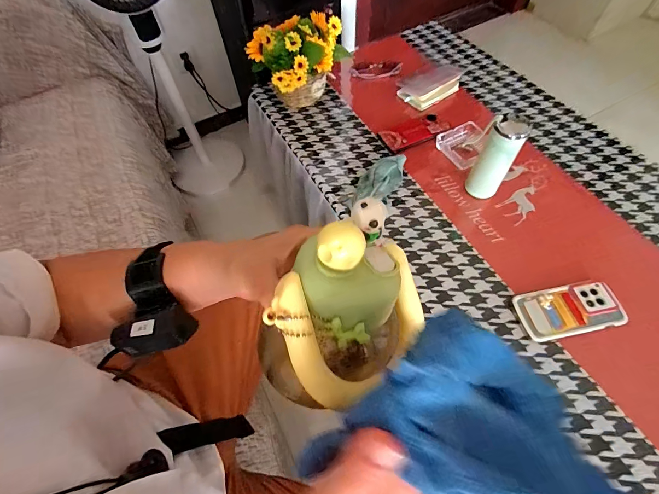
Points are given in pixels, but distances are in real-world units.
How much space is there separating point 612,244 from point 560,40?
63.68 inches

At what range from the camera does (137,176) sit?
82.3cm

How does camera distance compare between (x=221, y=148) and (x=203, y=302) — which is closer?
(x=203, y=302)

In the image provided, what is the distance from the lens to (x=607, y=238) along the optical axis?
65.4cm

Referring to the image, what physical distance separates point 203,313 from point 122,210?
0.406 metres

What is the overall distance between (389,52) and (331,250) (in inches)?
40.40

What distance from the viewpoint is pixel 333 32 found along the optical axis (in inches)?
29.24

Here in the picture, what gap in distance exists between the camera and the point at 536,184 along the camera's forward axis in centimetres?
72.0

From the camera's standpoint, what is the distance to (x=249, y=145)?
134.2 cm

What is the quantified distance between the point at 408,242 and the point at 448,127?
12.79 inches

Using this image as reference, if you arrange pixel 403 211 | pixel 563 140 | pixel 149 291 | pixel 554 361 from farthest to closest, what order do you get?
pixel 563 140, pixel 403 211, pixel 554 361, pixel 149 291

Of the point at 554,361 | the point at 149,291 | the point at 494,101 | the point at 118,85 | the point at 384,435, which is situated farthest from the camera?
the point at 118,85

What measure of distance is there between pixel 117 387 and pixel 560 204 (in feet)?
2.614

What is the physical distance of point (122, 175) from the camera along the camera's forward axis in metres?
0.803

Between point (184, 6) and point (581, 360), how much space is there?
1528 mm

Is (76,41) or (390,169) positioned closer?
(390,169)

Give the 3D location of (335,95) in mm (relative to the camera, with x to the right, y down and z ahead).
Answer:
(15, -410, 897)

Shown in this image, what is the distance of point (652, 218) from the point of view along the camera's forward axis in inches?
26.07

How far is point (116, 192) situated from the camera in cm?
76.3

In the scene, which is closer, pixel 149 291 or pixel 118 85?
pixel 149 291

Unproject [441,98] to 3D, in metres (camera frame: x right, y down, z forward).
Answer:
(0.288, -0.383, 0.862)

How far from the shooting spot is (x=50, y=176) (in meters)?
0.800

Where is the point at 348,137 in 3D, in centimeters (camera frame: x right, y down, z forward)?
(4.4, -26.9, 81.2)
